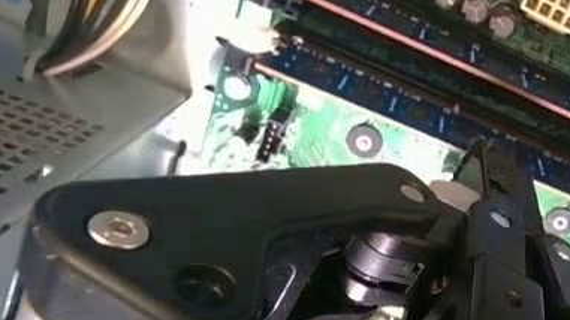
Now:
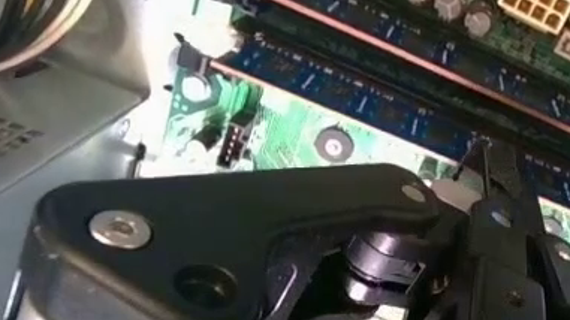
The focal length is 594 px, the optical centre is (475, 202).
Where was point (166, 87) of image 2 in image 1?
[208, 87]
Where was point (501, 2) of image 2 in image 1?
[524, 6]
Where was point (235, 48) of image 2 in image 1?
[275, 51]
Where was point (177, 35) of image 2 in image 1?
[218, 38]
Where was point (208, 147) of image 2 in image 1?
[248, 142]
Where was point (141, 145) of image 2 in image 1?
[182, 142]
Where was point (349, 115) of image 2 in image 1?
[379, 113]
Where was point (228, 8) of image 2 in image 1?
[268, 12]
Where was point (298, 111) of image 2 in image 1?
[331, 109]
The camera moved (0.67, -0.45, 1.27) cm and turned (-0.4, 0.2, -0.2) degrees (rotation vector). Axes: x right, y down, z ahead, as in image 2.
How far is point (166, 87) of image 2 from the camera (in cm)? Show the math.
In image 1: (208, 87)
Lens distortion: small
With the camera's turn undone = (208, 87) rotated by (0.4, -0.2, 0.2) degrees = (206, 82)
Parallax in x = 206 − 166 = 40 px
Pixels from centre = 206 − 475 = -269 px
Depth = (focal length × move right − pixels from centre × move ahead) ÷ parallax = (594 × 0.67 − (-269) × 1.27) ÷ 40 = (397.98 − (-341.63)) ÷ 40 = 739.61 ÷ 40 = 18.5 cm
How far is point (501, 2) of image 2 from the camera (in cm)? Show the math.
In image 1: (524, 6)
Lens distortion: small
With the camera's turn undone = (524, 6) rotated by (0.4, -0.2, 0.2) degrees = (523, 2)
Parallax in x = 523 − 501 = 22 px
Pixels from centre = 523 − 475 = 48 px
Depth = (focal length × move right − pixels from centre × move ahead) ÷ parallax = (594 × 0.67 − 48 × 1.27) ÷ 22 = (397.98 − 60.96) ÷ 22 = 337.02 ÷ 22 = 15.3 cm
